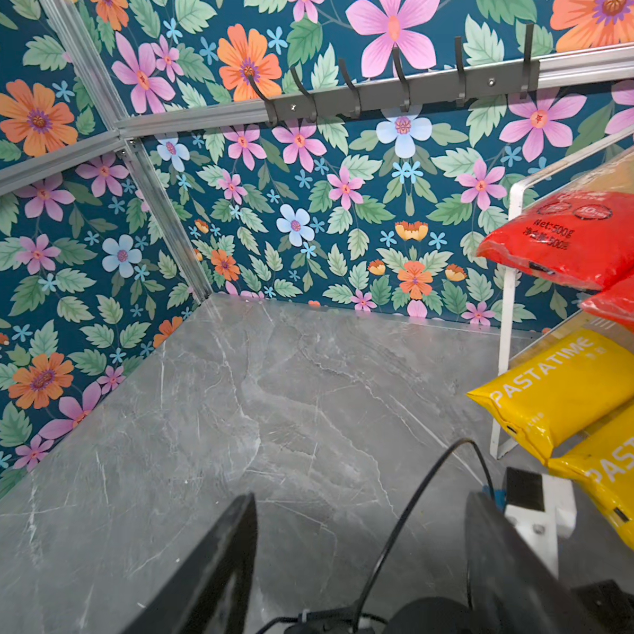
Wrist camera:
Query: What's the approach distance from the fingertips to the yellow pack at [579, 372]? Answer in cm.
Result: 21.7 cm
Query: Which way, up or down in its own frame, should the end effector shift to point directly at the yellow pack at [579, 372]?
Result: down
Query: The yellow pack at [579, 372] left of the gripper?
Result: no
